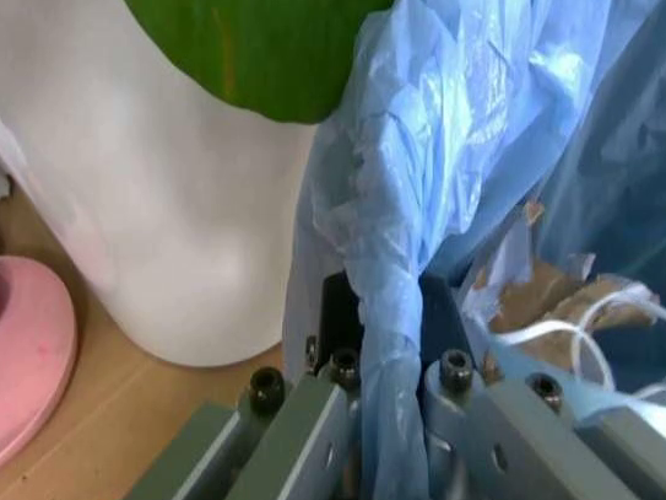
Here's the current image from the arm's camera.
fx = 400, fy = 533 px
Between the point at (19, 12) and the point at (106, 446), the greater distance from the camera belongs to the point at (106, 446).
Ranking the point at (519, 238) and the point at (258, 46) by depth, the farther comes out as the point at (519, 238).
Between the point at (467, 458) and the point at (634, 96), the greater distance from the camera belongs to the point at (634, 96).
